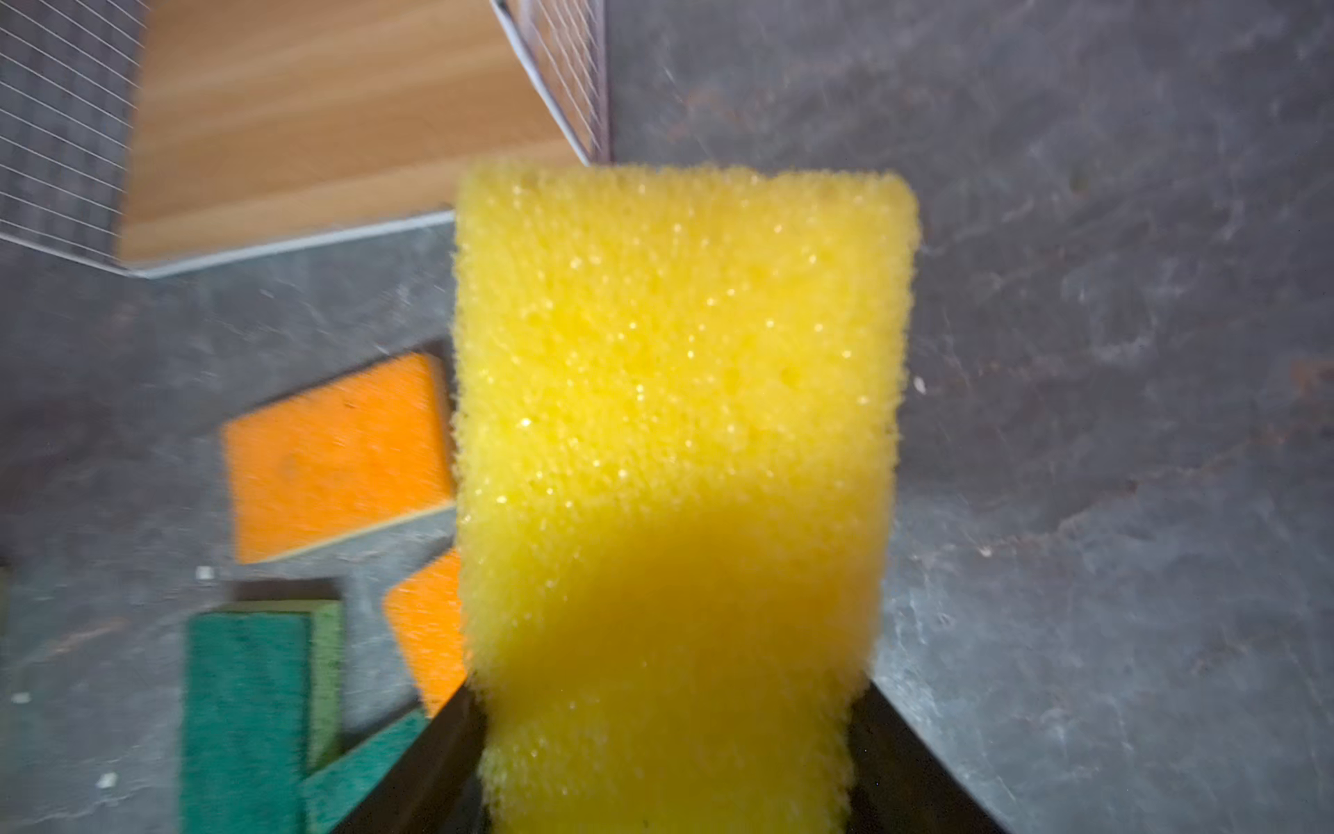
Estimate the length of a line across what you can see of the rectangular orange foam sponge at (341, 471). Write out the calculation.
Real size: about 7.0 cm
Opposite edges: (316, 388), (360, 531)
Size in pixels = sqrt((360 - 316)^2 + (531 - 388)^2) = 150 px
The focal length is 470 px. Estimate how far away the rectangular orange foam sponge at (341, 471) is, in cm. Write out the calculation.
Distance from the camera = focal length * real size / size in pixels = 470 * 7.0 / 150 = 21.9 cm
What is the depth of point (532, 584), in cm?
6.3
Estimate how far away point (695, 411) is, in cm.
6.1
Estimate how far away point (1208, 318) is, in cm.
17.7
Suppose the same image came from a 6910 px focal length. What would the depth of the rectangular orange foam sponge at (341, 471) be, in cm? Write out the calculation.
Distance from the camera = focal length * real size / size in pixels = 6910 * 7.0 / 150 = 322.5 cm
